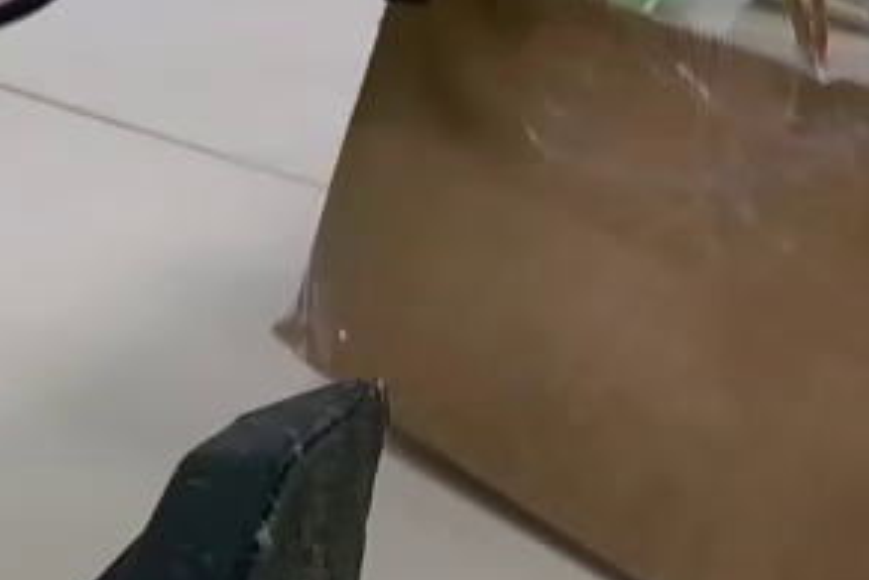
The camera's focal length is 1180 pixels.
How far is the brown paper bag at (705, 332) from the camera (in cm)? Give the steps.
Real span ≈ 13.1 cm
Edge pixels: (621, 579), (796, 67)
Span in the image = √((796 − 621)² + (579 − 67)²) = 541 px
Depth = focal length × real span / span in the image = 1180 × 13.1 / 541 = 28.6 cm
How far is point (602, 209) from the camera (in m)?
0.288
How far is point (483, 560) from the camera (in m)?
0.313
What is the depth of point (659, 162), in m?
0.278
